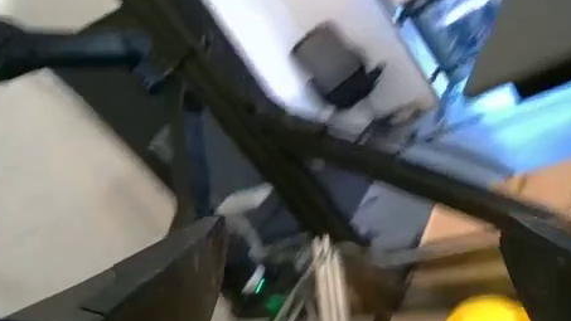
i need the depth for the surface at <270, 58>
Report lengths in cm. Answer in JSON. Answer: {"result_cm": 316.3}
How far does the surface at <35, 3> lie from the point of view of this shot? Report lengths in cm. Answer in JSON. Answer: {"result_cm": 164.1}
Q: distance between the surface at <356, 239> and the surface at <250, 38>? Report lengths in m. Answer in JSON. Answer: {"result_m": 2.898}
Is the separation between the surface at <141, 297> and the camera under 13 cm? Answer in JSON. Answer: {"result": true}
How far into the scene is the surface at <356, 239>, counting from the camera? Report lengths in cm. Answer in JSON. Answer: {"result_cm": 37.1}
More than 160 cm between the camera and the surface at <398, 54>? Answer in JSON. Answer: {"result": true}
